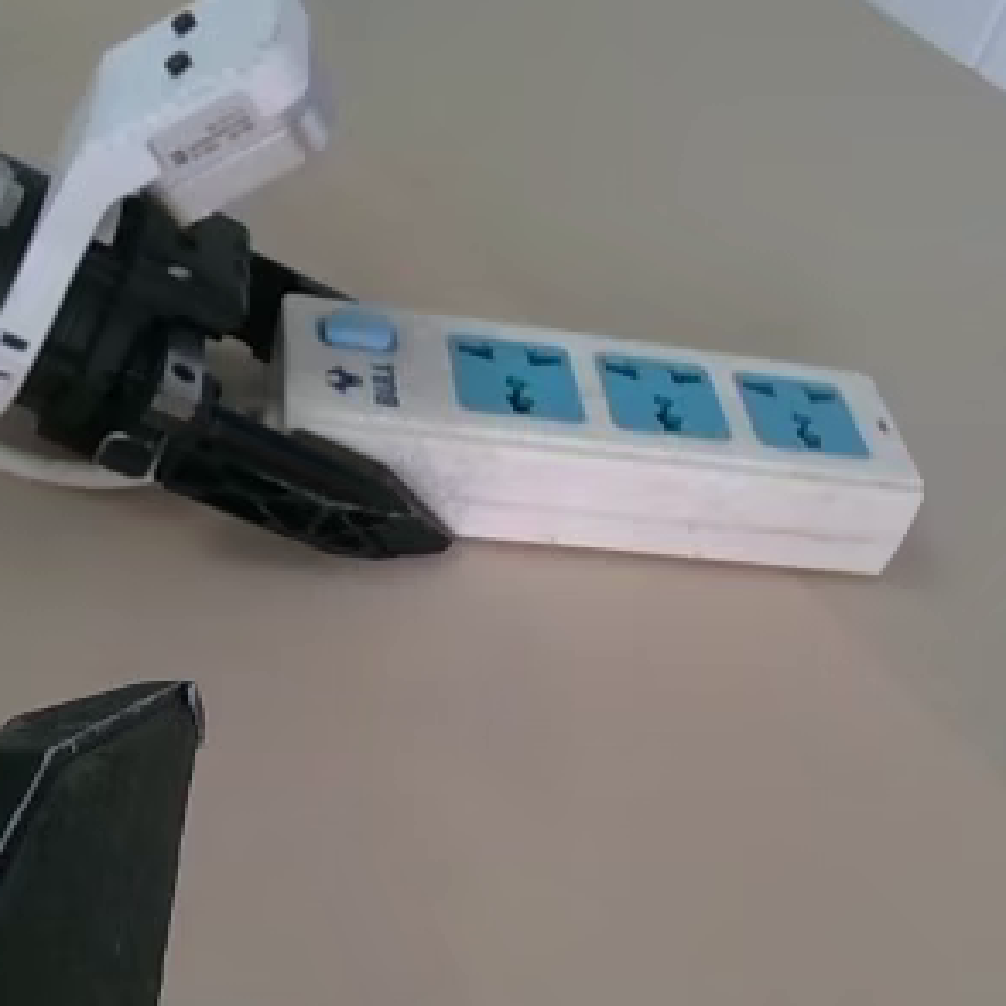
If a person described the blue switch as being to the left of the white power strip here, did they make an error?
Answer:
no
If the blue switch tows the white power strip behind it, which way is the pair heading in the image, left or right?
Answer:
left
